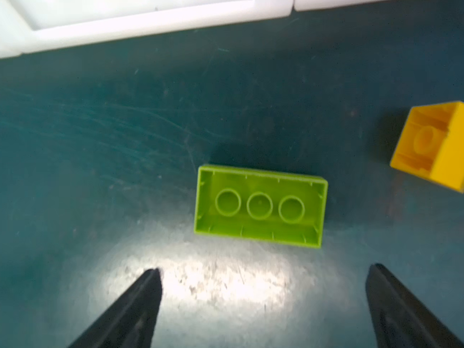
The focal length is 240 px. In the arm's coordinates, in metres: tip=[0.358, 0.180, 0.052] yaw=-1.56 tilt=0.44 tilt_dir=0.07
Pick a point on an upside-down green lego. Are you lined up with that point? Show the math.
Upside-down green lego: at (261, 205)
Where the gripper would land: (263, 247)
Error right in the image ≈ -0.001 m
Error up in the image ≈ 0.024 m
Image right, in the arm's axes = (cos(yaw), sin(yaw)) = (cos(-1.56), sin(-1.56)) = (0.011, -1.000)
Image up, in the arm's axes = (-sin(yaw), cos(yaw)) = (1.000, 0.011)
Move = error right × image right + error up × image up = -0.001 × (0.011, -1.000) + 0.024 × (1.000, 0.011) = (0.024, 0.001) m
New position = tip + move = (0.358, 0.180) + (0.024, 0.001) = (0.382, 0.181) m
Distance to move = √(0.024² + 0.001²) = 0.024 m
Lined up (within 0.02 m)? 0.024 ≥ 0.02, so no
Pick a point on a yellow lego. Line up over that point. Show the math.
Yellow lego: at (441, 145)
Where the gripper would land: (263, 247)
Error right in the image ≈ 0.074 m
Error up in the image ≈ 0.053 m
Image right, in the arm's axes = (cos(yaw), sin(yaw)) = (cos(-1.56), sin(-1.56)) = (0.011, -1.000)
Image up, in the arm's axes = (-sin(yaw), cos(yaw)) = (1.000, 0.011)
Move = error right × image right + error up × image up = 0.074 × (0.011, -1.000) + 0.053 × (1.000, 0.011) = (0.054, -0.073) m
New position = tip + move = (0.358, 0.180) + (0.054, -0.073) = (0.412, 0.107) m
Distance to move = √(0.054² + (-0.073)²) = 0.091 m
Lined up before the move (within 0.02 m)? 0.091 ≥ 0.02, so no
